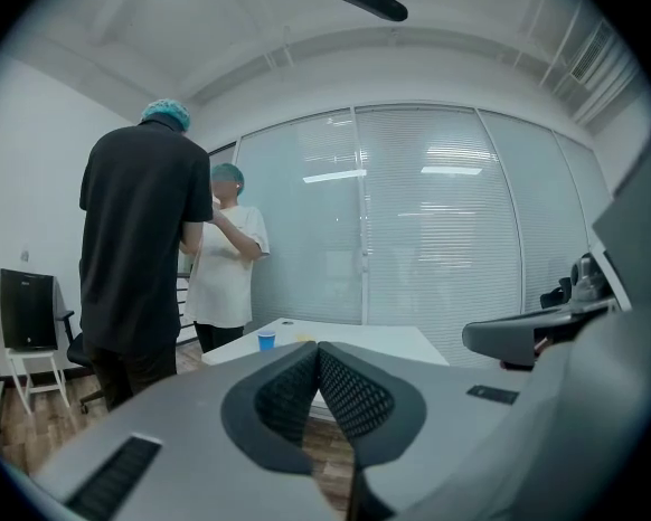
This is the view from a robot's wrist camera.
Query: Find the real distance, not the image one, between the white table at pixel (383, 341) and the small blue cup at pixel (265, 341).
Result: approximately 476mm
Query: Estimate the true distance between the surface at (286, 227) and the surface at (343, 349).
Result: approximately 1089mm
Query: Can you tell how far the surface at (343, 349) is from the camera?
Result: approximately 100mm
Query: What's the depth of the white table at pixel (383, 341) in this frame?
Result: approximately 668mm
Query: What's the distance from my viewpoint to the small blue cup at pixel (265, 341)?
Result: approximately 525mm
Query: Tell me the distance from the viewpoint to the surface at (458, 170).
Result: approximately 881mm
